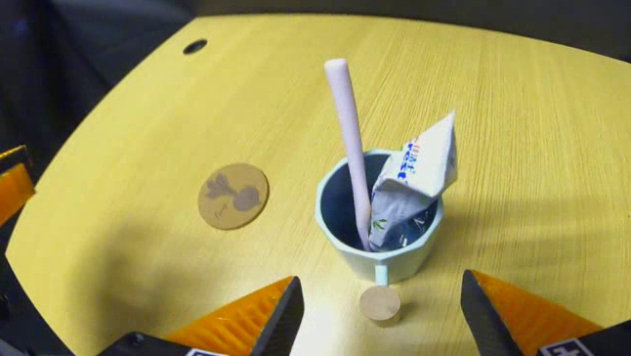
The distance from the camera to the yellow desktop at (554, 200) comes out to 0.244 m.
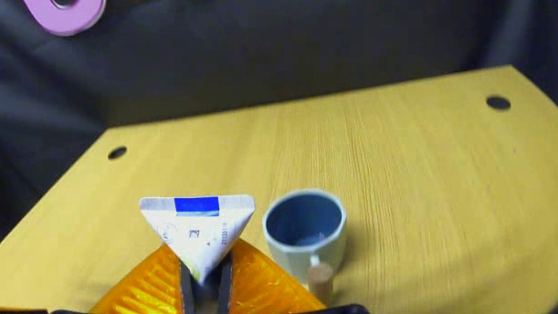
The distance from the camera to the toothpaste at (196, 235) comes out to 0.113 m.
